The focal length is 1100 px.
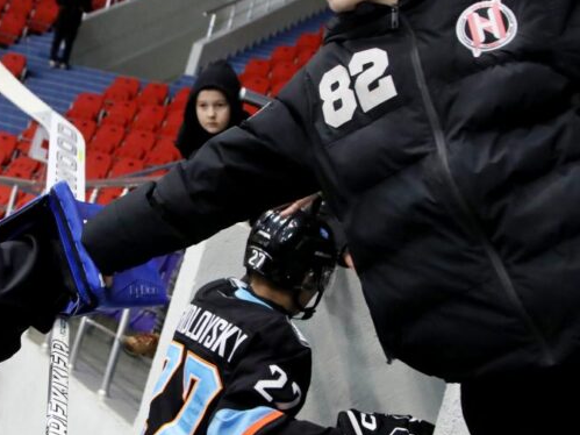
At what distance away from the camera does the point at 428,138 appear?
1513 mm

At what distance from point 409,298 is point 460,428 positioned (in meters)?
0.62

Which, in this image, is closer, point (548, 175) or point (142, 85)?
point (548, 175)

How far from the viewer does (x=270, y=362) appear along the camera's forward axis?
2.56 m

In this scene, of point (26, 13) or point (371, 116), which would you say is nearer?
point (371, 116)

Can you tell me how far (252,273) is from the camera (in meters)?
2.73

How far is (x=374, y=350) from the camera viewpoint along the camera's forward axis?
289 cm

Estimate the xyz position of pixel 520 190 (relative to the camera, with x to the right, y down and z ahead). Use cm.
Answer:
(29, -3, 145)

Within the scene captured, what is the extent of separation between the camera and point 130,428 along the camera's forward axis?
3.52 m

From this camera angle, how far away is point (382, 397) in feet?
9.46

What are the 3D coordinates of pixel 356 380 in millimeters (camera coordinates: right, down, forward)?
(173, 436, 2987)

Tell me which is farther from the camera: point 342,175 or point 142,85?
point 142,85

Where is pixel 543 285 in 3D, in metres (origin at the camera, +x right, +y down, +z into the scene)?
(0.31, 0.08, 1.42)

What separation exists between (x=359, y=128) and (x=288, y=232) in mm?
1120

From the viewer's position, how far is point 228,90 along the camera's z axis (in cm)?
400

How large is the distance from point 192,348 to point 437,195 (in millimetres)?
1356

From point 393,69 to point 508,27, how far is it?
16 centimetres

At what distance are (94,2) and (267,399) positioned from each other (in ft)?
44.7

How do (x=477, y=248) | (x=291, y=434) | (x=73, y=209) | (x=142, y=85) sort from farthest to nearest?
(x=142, y=85) > (x=291, y=434) > (x=73, y=209) > (x=477, y=248)

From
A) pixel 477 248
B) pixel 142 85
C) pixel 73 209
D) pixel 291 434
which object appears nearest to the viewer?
pixel 477 248

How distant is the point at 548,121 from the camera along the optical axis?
1503mm

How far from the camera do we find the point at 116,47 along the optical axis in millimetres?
15193

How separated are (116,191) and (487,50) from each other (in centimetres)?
685
